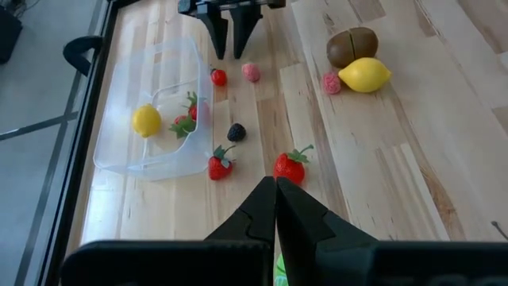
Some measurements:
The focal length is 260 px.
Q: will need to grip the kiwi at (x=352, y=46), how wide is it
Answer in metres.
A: 0.039 metres, roughly.
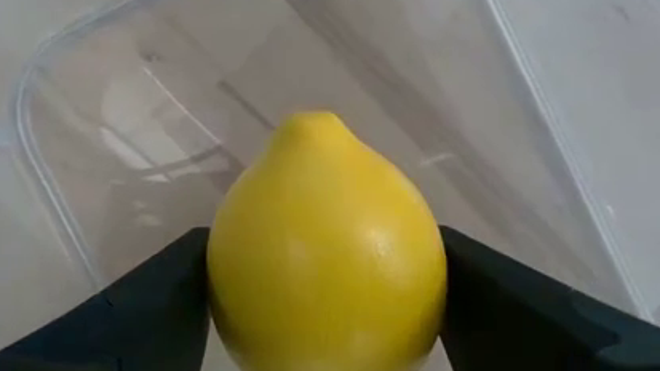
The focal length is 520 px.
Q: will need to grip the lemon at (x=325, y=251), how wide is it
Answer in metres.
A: 0.043 metres, roughly.
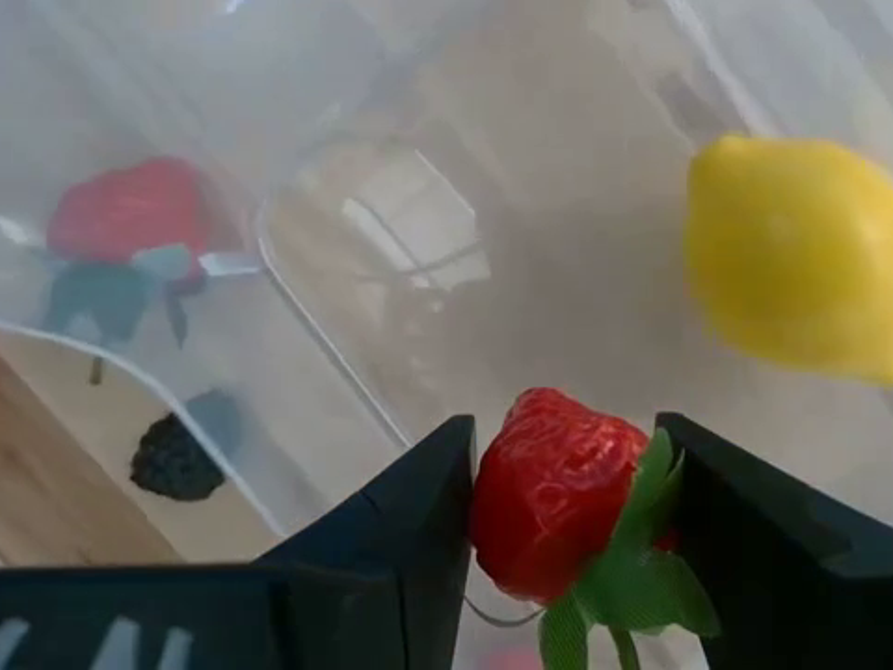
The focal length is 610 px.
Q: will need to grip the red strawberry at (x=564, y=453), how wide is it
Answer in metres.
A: 0.021 metres, roughly.
